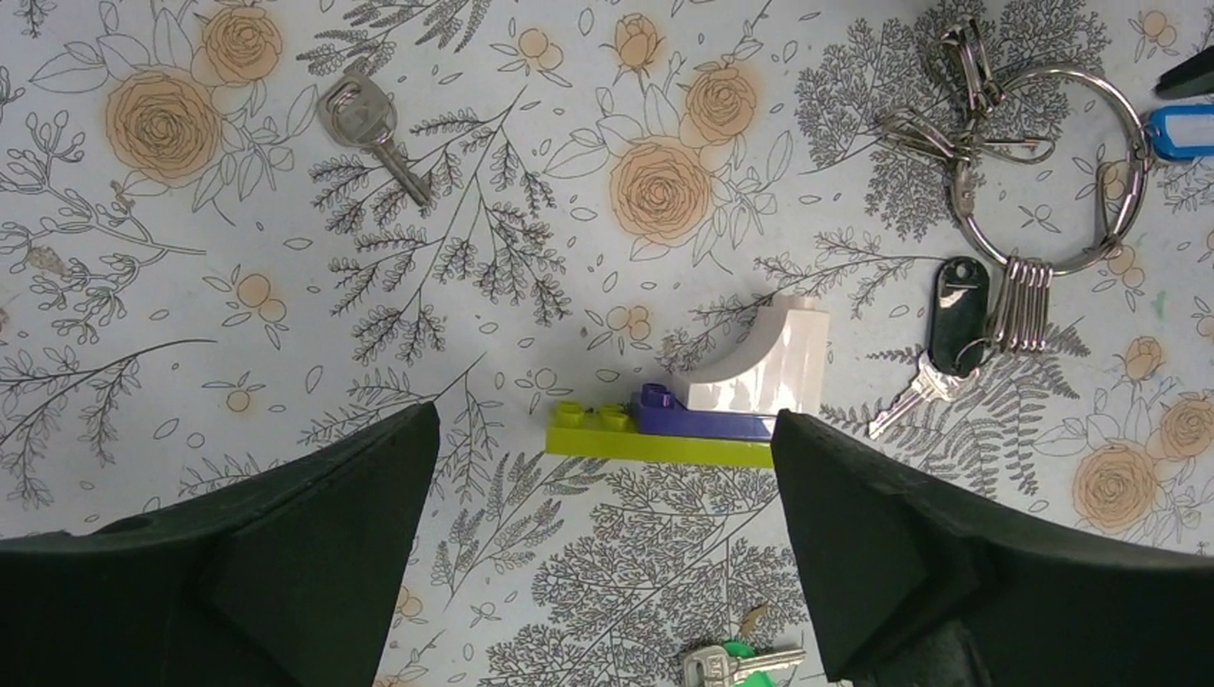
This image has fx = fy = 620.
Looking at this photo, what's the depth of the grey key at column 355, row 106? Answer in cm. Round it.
22 centimetres.
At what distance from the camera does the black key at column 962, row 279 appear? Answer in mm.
249 millimetres.
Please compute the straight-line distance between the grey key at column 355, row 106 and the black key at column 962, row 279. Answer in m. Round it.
0.25 metres.
